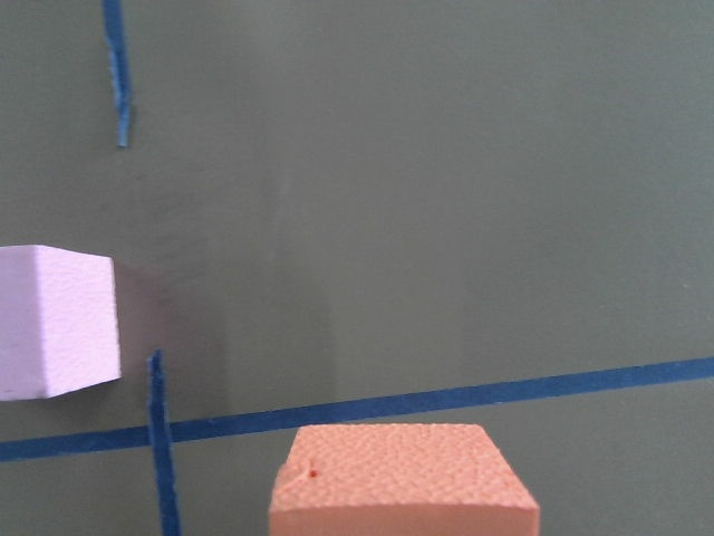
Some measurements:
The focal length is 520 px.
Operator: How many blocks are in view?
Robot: There are two blocks in view.
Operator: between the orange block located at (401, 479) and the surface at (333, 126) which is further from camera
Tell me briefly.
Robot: The more distant is the surface at (333, 126).
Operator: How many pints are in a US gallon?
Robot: There are eight pints in a US gallon.
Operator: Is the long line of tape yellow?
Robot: No, the long line of tape is blue.
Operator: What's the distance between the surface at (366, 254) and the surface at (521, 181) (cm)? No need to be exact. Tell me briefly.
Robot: About 9 centimetres.
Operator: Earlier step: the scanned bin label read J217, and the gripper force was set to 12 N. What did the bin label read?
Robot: The bin label read J217.
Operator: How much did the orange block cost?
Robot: I can't tell the block's price from a photo.
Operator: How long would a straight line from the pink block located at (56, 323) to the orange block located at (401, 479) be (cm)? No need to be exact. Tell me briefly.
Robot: 16 centimetres
